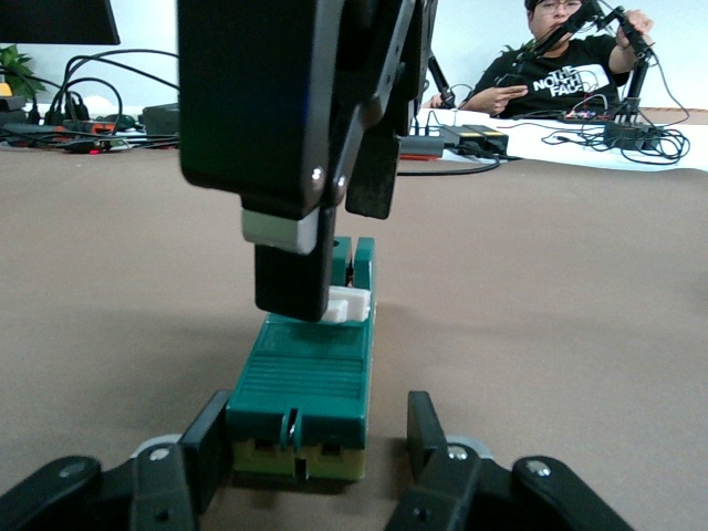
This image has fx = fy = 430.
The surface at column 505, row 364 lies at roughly 7.7 inches from the camera.
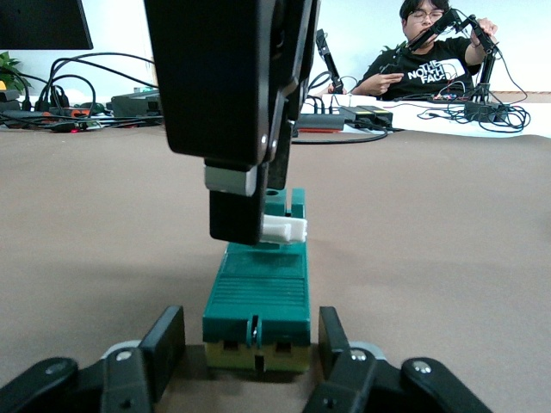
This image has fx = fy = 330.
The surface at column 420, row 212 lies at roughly 11.4 inches from the camera.
